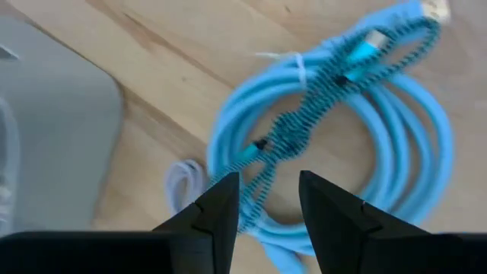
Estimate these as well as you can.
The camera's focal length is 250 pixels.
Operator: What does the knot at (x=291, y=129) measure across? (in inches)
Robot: 0.8 inches
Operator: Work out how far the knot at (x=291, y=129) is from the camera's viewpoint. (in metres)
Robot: 0.128 metres
